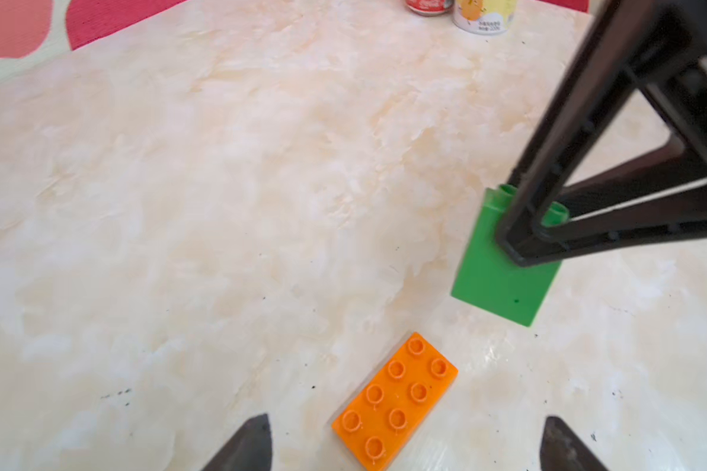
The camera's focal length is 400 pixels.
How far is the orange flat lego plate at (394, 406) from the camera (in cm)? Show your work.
Real span ≈ 3.2 cm
Edges: (369, 381), (418, 426)
Span in pixels = √((418 − 369)² + (426 − 381)²) = 67 px
Depth = focal length × real span ÷ span in pixels = 400 × 3.2 ÷ 67 = 19.1 cm
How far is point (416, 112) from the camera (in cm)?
37.6
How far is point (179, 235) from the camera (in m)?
0.279
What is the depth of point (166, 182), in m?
0.313
